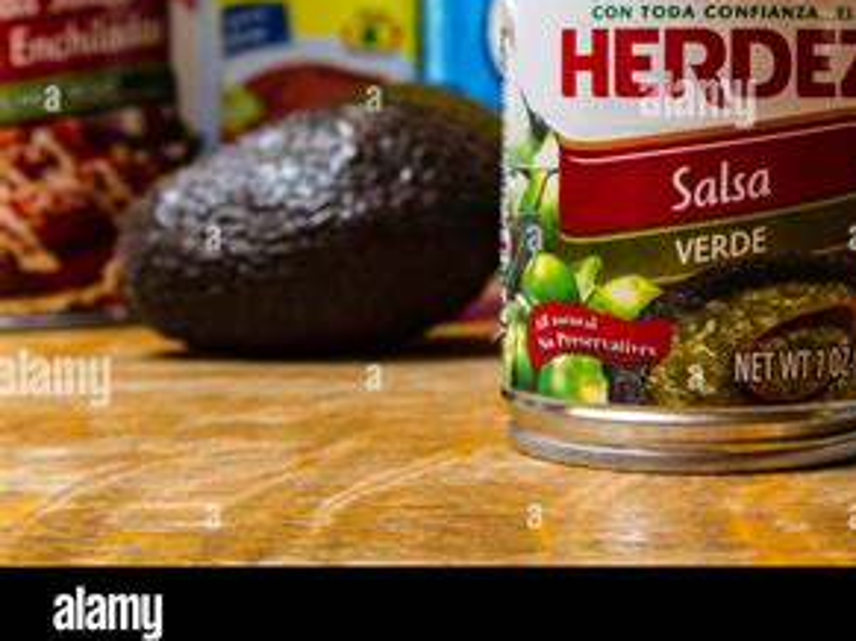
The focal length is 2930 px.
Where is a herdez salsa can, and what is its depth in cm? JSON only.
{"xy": [707, 210], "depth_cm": 49.6}
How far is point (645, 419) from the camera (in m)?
0.499
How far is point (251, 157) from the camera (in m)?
0.620
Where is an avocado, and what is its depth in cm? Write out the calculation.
Location: (322, 233)
Endpoints: (125, 286), (498, 180)
Span in the image = sqrt((498 - 125)^2 + (286 - 180)^2) = 388 px
Physical span ≈ 8.1 cm
Depth = focal length * physical span / span in the image = 2930 * 8.1 / 388 = 61.2 cm
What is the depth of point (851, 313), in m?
0.506
